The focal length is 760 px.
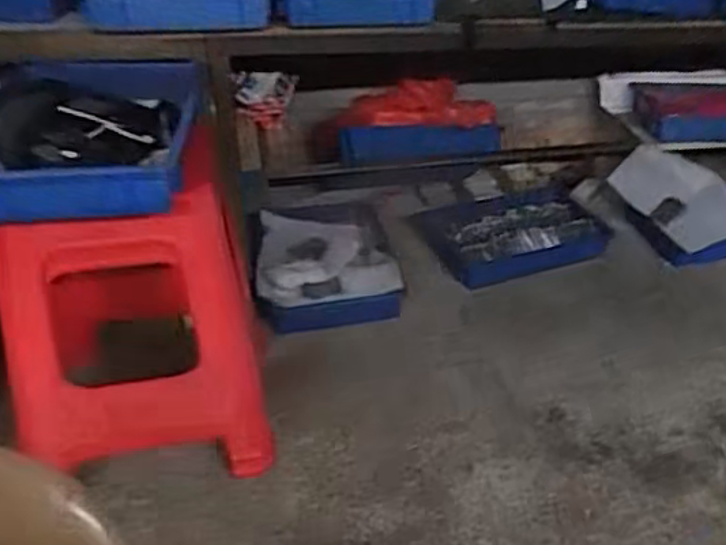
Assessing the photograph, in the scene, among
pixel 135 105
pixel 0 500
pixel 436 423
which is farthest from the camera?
pixel 436 423

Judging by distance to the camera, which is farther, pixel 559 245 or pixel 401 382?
pixel 559 245

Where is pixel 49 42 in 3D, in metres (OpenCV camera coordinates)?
(-0.446, -0.337, 1.201)

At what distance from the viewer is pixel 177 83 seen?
127.0 centimetres

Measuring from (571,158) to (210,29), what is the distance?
3.643 feet

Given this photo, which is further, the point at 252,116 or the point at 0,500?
the point at 252,116

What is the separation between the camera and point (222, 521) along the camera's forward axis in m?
1.210

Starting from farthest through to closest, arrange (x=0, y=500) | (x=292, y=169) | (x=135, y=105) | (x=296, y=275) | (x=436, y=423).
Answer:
(x=292, y=169)
(x=296, y=275)
(x=436, y=423)
(x=135, y=105)
(x=0, y=500)

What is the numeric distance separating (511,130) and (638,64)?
36.7 cm

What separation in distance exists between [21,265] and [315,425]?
52.9 centimetres

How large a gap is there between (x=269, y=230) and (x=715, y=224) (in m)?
1.079

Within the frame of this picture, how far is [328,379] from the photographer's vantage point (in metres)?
1.441

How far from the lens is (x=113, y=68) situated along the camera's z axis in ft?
4.075

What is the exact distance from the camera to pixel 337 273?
1.577 m

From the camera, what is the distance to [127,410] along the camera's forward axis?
119.0cm

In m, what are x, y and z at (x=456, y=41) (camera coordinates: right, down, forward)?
(0.168, -0.415, 1.344)

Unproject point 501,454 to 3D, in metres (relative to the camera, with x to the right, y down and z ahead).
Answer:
(0.239, 0.311, 1.296)

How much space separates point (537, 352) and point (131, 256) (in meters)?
0.790

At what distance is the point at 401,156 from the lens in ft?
5.764

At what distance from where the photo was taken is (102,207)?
998 mm

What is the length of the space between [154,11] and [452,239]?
2.643 ft

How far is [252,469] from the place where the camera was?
1.285 meters

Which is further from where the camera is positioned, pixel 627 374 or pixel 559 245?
pixel 559 245
